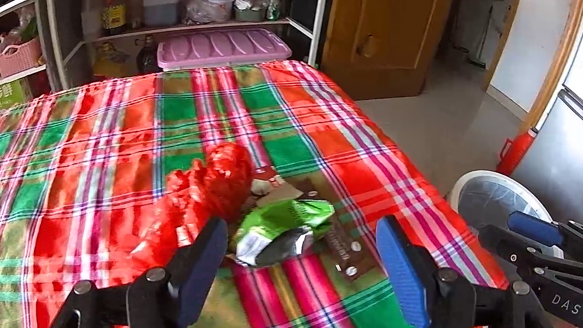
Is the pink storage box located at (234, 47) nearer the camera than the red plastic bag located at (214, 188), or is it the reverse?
the red plastic bag
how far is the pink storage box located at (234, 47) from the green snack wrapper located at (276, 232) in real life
roughly 99.5 cm
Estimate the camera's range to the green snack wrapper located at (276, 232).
roughly 15.2 cm
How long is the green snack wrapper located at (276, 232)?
roughly 6.2 cm
